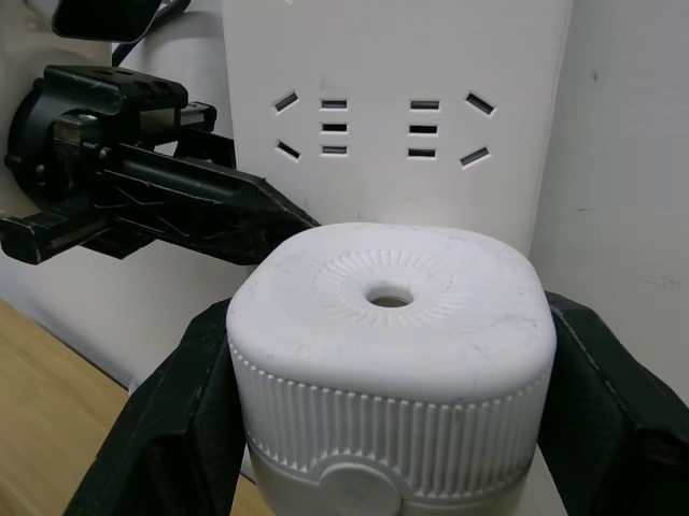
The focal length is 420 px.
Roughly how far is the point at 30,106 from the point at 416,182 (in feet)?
0.393

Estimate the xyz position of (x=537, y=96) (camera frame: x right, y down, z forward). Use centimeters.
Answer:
(4.4, -3.7, 9.4)

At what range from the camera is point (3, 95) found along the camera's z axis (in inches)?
4.92

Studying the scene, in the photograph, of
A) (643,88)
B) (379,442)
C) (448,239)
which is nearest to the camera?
(379,442)

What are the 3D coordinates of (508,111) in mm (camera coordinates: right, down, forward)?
(38, -34, 96)

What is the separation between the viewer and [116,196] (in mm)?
126

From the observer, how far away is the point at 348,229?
9.8cm

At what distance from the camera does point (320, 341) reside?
0.062 metres

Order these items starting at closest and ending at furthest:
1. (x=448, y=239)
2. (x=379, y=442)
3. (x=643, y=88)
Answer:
(x=379, y=442) < (x=448, y=239) < (x=643, y=88)

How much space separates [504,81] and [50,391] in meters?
0.460

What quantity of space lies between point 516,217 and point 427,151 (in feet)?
0.091

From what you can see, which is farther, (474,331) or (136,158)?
(136,158)

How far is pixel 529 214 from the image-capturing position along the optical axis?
4.10 inches

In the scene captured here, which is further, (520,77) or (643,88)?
(643,88)

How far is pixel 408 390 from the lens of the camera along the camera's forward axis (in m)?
0.058

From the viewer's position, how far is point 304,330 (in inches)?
2.54

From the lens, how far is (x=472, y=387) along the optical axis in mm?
58

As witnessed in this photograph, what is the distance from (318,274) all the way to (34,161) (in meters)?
0.106

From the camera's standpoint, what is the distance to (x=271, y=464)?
0.232 ft

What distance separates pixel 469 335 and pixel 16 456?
16.43 inches

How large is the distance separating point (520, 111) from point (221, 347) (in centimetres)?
8.2

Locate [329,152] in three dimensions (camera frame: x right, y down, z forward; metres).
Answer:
(-0.004, -0.028, 0.112)
